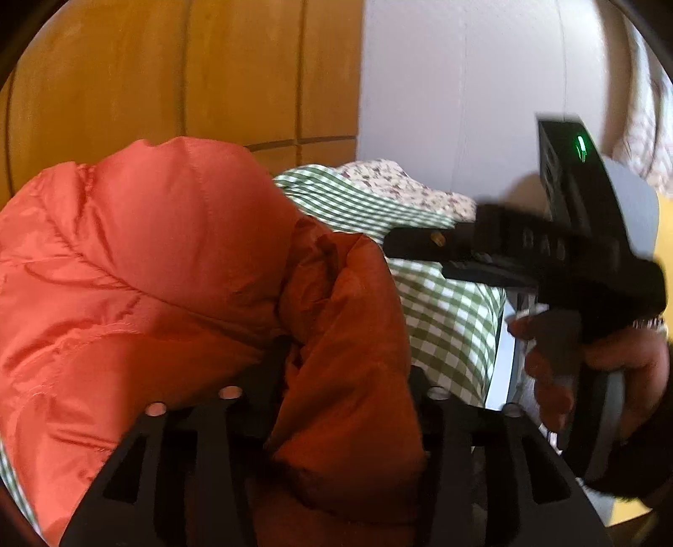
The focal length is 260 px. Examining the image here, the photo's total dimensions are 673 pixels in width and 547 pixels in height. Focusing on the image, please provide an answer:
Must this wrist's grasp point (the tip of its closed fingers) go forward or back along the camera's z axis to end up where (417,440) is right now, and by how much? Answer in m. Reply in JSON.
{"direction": "back", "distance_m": 0.073}

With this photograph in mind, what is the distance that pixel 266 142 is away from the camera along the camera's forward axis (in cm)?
64.0

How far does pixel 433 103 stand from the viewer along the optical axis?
75.6 centimetres

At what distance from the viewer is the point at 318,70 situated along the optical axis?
0.637 metres

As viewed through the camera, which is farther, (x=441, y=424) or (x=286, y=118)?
(x=286, y=118)

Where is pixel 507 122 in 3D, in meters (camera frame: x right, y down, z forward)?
(0.602, -0.561, 0.642)

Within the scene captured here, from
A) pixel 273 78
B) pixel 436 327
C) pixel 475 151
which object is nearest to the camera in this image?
pixel 436 327

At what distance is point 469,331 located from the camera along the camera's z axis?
11.33 inches

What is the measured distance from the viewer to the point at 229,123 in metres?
0.511

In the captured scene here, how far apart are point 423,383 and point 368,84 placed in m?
1.110

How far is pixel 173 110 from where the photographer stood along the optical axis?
14.79 inches

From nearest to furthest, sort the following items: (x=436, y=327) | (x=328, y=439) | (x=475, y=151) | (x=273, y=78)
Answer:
(x=328, y=439) → (x=436, y=327) → (x=273, y=78) → (x=475, y=151)

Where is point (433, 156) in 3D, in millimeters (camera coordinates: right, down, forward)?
(371, -481, 877)

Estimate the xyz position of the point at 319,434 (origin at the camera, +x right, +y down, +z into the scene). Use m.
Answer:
(-0.005, 0.042, 0.061)

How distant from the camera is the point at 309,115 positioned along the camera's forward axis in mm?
719

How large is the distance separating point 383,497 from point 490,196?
1036mm

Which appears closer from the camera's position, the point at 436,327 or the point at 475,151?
the point at 436,327

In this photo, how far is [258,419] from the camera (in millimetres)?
65

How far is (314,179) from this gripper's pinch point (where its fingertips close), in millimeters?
666

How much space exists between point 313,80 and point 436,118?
47.3 centimetres

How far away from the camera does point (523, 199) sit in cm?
76.6

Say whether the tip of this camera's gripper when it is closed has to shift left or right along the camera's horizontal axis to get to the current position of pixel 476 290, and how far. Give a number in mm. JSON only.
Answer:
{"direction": "right", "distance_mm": 217}

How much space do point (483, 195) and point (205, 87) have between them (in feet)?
3.177

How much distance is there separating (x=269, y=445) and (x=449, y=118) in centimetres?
104.8

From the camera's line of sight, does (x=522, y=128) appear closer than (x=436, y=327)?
No

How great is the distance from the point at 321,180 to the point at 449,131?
0.546 meters

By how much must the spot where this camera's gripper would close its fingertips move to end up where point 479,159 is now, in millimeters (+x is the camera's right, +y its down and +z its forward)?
(528, -486, 654)
